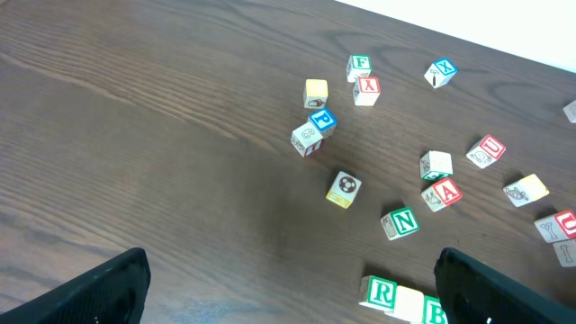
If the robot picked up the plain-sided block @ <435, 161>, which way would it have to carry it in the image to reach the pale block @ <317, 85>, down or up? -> Up
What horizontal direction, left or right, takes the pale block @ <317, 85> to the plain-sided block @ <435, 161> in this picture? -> Right
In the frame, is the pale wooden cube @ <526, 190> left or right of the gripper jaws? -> Right
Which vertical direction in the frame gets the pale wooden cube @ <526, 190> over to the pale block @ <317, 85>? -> Up
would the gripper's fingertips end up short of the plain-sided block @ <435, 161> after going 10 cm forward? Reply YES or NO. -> YES
